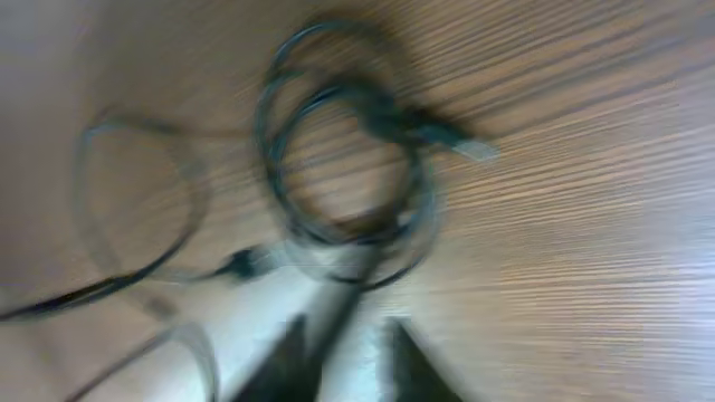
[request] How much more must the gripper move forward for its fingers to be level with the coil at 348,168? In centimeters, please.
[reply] about 11.1 cm
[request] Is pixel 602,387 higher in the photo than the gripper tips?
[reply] no
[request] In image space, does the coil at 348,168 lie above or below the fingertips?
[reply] above
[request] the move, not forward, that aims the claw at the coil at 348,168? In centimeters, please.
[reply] 0.4 cm left; 0.7 cm up
